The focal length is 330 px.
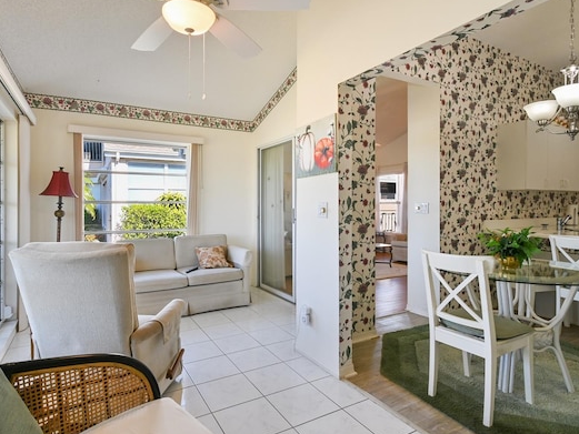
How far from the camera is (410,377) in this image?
239 cm

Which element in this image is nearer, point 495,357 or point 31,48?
point 495,357

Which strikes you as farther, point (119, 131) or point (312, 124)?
point (119, 131)

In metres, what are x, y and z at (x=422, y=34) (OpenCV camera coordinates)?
(0.68, -0.93, 1.73)

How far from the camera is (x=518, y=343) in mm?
1966

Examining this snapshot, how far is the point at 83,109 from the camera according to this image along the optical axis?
4.03 m

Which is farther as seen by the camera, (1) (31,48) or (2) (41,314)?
(1) (31,48)

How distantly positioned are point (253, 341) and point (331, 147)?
1.89m

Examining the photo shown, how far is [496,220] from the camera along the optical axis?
3961mm

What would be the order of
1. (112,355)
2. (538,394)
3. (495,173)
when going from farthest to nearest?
(495,173) → (538,394) → (112,355)

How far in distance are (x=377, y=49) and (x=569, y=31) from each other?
2.99 metres

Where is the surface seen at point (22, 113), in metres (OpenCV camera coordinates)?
(-2.72, -1.05, 3.32)

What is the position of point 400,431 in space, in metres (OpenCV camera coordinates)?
(0.61, 1.18, 1.83)

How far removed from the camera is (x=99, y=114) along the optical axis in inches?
163

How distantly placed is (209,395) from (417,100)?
11.2 ft

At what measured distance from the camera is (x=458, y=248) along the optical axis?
3.66 meters

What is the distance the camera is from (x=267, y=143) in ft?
15.7

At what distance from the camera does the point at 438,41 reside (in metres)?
1.71

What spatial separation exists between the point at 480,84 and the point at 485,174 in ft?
3.35

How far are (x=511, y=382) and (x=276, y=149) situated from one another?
364cm

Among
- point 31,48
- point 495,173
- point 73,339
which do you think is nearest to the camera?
point 73,339

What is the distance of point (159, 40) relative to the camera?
7.13ft

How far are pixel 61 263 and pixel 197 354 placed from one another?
1.54 m
